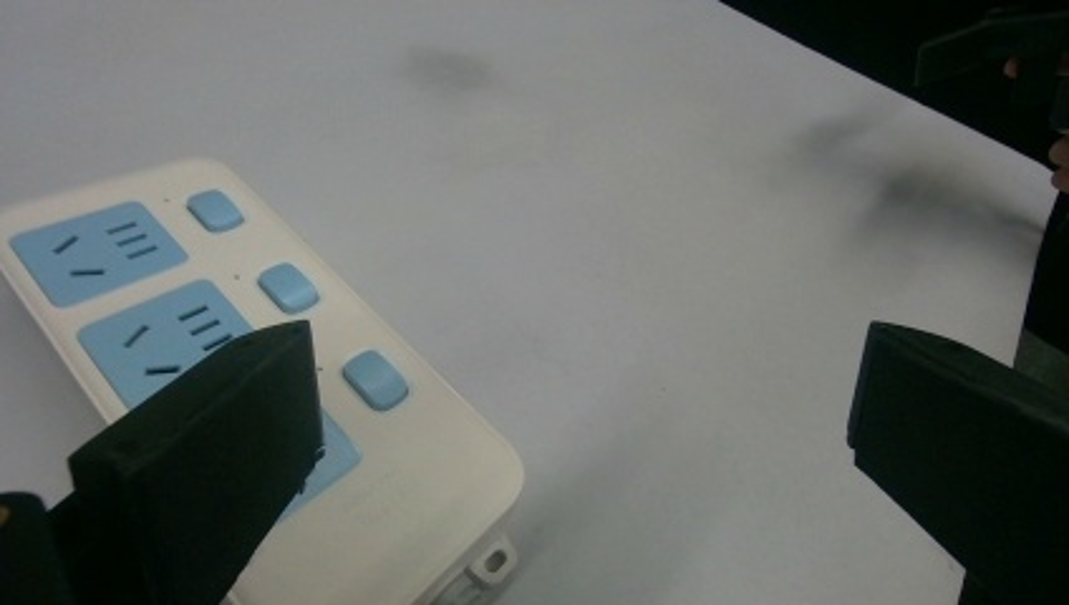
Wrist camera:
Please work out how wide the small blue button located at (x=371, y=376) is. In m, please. 0.011 m
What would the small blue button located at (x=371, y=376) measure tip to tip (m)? 0.019 m
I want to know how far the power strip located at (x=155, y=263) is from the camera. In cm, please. 16.0 cm
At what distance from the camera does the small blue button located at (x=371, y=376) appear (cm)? 15.8 cm
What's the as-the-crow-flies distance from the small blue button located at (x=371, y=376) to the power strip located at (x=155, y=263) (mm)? 73 mm
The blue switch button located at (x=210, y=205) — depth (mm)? 180 mm
